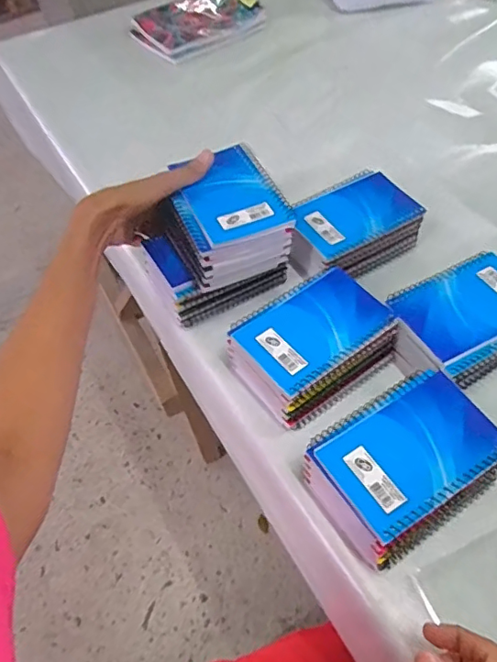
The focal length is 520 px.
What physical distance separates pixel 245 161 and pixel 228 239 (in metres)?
0.104

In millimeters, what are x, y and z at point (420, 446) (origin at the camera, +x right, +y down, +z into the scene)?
(131, 88, 398)

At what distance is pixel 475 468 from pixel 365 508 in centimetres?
8.9

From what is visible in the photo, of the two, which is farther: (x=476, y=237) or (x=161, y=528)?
(x=161, y=528)

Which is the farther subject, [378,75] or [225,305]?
[378,75]

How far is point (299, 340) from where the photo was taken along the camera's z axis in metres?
0.461

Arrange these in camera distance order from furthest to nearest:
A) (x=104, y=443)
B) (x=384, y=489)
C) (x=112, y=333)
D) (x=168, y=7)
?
(x=112, y=333) > (x=104, y=443) > (x=168, y=7) > (x=384, y=489)

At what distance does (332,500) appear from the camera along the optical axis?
424 millimetres

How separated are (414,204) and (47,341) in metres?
0.388

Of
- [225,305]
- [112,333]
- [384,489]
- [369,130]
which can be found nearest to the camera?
[384,489]

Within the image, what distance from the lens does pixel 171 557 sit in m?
1.139

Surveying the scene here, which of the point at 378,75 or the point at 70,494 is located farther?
the point at 70,494

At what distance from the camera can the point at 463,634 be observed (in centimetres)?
32.5

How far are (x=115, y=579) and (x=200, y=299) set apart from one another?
843 mm

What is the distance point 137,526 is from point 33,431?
0.901 meters

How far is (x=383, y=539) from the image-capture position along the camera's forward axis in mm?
363

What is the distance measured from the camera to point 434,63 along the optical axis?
0.792 meters

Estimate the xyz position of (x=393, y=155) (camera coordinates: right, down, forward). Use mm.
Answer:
(200, -242, 720)

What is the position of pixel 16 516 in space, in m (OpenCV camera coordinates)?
(-0.147, 0.117, 0.330)

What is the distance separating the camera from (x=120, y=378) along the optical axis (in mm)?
1370

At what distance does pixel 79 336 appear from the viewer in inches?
16.49

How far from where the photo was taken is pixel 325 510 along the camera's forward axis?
1.403 ft

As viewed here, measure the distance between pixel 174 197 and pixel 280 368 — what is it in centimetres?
18.9
